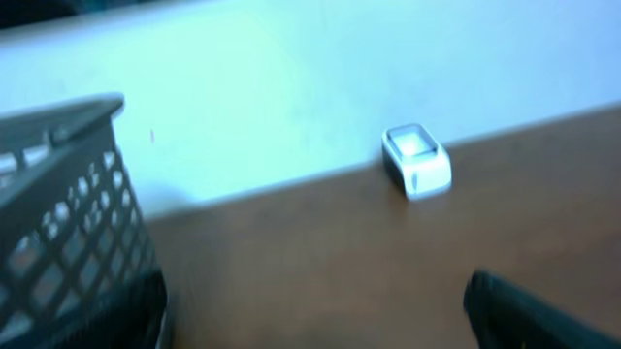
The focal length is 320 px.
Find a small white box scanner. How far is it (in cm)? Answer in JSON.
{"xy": [417, 161], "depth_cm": 53.4}
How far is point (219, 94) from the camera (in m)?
0.586
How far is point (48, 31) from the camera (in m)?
0.504
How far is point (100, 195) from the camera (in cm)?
26.6
